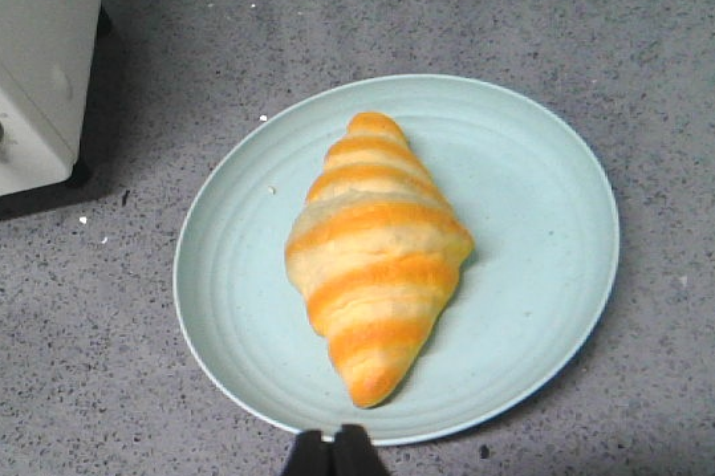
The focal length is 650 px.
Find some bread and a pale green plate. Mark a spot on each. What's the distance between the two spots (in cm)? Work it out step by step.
Bread: at (378, 255), depth ≈ 27.0 cm
Pale green plate: at (531, 301), depth ≈ 29.0 cm
Gap across the image ≈ 7.2 cm
Depth gap = 29.0 - 27.0 = 2.0 cm
Total distance = √(gap across the image² + depth gap²) = √(7.2² + 2.0²) = 7.5 cm
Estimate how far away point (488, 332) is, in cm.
28.7
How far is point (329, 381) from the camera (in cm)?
29.1
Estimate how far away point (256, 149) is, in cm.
35.0
